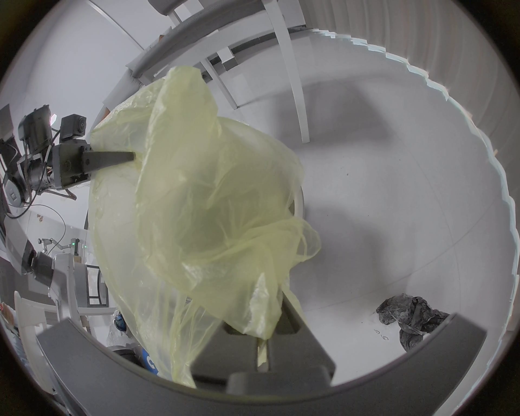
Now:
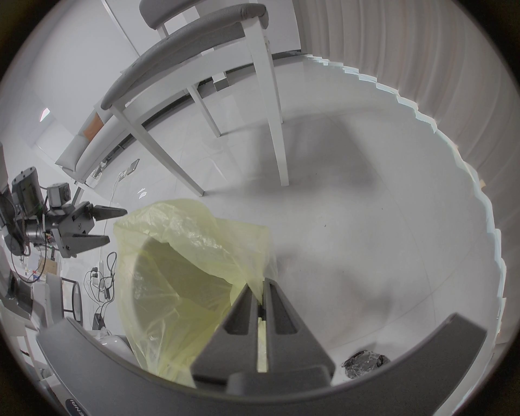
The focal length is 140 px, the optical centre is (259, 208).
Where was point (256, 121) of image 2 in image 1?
[271, 91]
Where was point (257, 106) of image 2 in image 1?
[270, 78]
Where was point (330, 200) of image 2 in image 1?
[349, 152]
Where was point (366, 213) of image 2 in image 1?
[384, 163]
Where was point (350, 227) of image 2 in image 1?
[370, 176]
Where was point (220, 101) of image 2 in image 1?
[231, 79]
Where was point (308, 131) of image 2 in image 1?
[323, 95]
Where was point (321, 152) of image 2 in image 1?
[337, 112]
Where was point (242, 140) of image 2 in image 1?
[259, 108]
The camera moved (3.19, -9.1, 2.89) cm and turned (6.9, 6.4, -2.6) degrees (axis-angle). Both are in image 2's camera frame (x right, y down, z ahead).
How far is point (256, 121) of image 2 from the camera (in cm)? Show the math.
In image 1: (271, 91)
Lens distortion: too large to triangulate
Estimated depth ≈ 67.0 cm
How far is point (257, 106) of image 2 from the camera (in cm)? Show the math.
In image 1: (270, 78)
Lens distortion: too large to triangulate
Estimated depth ≈ 75.4 cm
